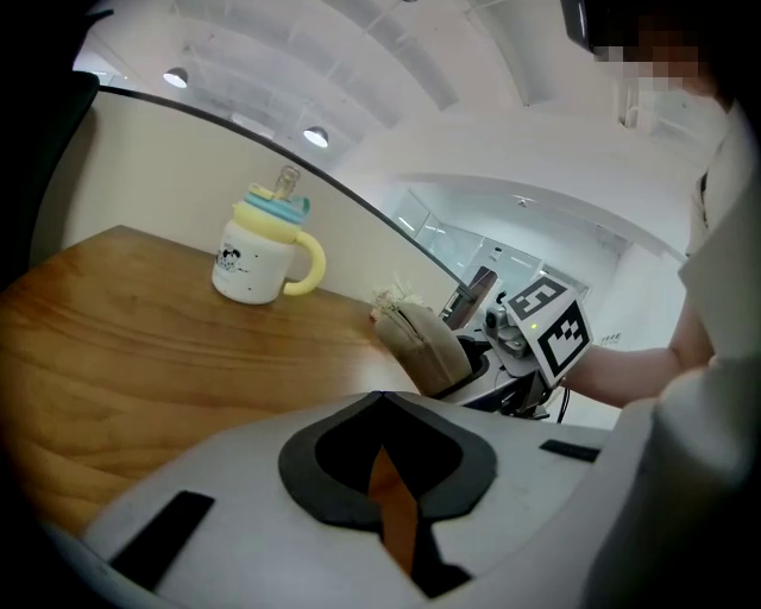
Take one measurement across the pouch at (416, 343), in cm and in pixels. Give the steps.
Actual size ≈ 5.2 cm
Opposite edges: (397, 359), (444, 322)
Size in the image = sqrt((444 - 397)^2 + (359 - 322)^2) = 60 px
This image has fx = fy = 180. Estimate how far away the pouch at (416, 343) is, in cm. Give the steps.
Distance = focal length * actual size / size in the image = 180 * 5.2 / 60 = 15.6 cm
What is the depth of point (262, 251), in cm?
21.7
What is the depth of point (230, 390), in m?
0.12
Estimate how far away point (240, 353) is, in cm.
16.5
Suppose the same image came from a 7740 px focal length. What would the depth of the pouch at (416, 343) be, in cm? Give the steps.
Distance = focal length * actual size / size in the image = 7740 * 5.2 / 60 = 670.8 cm
